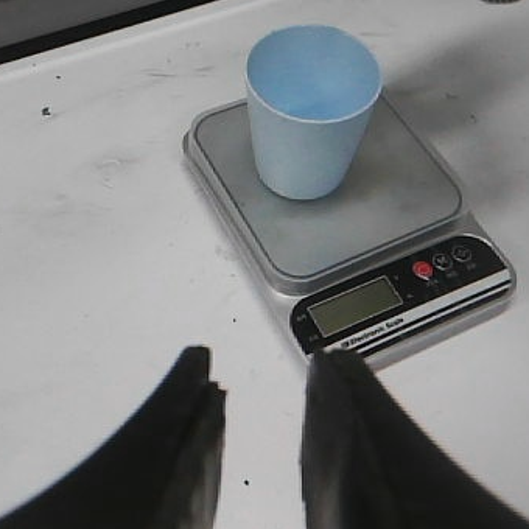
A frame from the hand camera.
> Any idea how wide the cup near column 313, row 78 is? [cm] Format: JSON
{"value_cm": 6.5}
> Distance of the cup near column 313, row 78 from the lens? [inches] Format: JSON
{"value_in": 17.9}
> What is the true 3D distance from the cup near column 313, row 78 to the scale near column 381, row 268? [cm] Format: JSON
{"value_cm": 12.0}
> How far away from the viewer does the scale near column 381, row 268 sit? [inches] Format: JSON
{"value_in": 17.9}
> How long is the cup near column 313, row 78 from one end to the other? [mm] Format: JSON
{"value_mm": 99}
